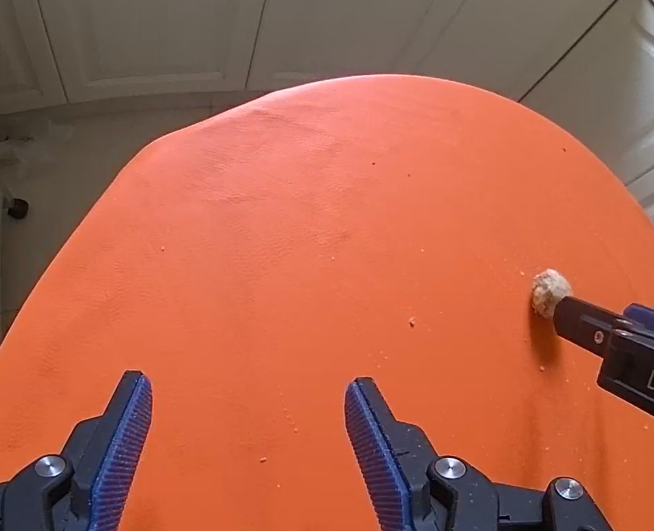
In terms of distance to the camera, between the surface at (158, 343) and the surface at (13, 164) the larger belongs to the surface at (13, 164).
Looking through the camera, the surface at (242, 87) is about 96.4 cm away.
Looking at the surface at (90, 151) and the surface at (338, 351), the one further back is the surface at (90, 151).
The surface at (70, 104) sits 86.8 cm from the camera.
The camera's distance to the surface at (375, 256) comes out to 21.7 cm.
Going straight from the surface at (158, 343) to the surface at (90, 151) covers 97.7 cm.
